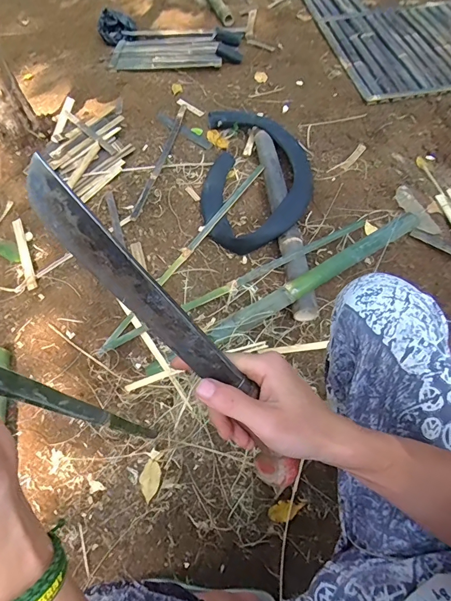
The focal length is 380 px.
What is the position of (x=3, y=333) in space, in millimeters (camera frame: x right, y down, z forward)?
(-566, 85, 973)

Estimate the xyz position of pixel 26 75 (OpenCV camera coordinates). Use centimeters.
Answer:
(-92.1, -104.0, 175.8)

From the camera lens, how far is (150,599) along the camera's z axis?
0.40 m

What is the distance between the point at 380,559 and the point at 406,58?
6.215 ft

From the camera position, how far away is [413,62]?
64.46 inches

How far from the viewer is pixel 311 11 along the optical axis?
203.9cm

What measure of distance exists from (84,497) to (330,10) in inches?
95.88

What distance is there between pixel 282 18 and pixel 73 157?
1.51m

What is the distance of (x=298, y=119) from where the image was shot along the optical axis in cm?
148.5

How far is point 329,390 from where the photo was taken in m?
0.50

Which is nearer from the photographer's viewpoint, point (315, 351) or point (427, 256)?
point (315, 351)

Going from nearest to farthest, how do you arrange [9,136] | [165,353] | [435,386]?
[435,386] < [165,353] < [9,136]

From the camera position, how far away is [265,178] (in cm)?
122.2

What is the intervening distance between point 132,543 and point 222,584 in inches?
7.19

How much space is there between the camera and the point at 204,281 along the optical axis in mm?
1029

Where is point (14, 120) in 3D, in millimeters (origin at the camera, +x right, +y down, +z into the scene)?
(-619, -528, 1116)

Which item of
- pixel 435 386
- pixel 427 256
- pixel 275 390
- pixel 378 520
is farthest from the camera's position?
pixel 427 256

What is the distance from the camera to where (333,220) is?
3.684 feet

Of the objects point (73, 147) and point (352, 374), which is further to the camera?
point (73, 147)

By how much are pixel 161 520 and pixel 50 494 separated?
24.1 cm

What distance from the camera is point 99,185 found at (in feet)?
3.72

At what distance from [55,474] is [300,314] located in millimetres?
649

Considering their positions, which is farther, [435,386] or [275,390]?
[435,386]
